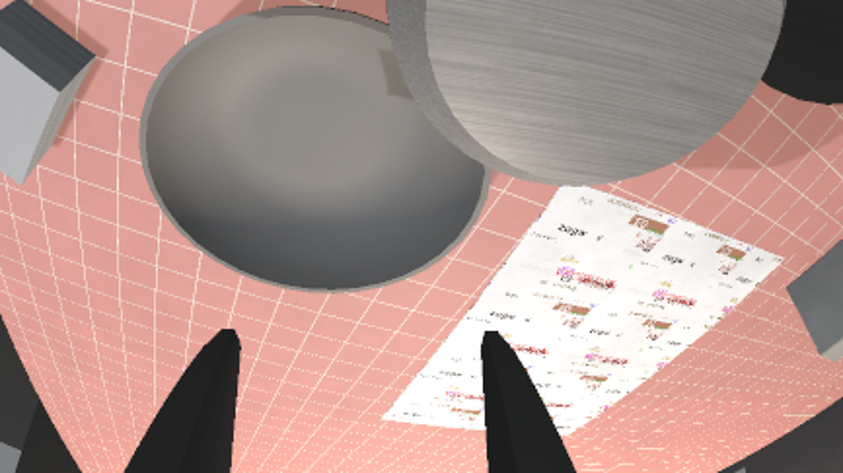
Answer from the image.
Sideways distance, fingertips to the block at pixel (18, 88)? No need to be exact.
15 cm to the left

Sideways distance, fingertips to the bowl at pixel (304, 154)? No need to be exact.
3 cm to the left

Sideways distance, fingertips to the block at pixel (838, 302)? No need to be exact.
33 cm to the right

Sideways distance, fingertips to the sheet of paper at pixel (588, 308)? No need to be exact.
14 cm to the right

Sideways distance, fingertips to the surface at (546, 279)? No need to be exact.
10 cm to the right

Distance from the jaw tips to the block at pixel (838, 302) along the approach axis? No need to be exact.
8 cm

